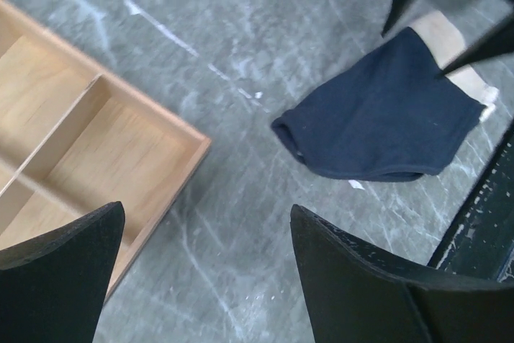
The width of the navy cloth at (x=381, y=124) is 5 in.
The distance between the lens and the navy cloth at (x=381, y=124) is 13 in.
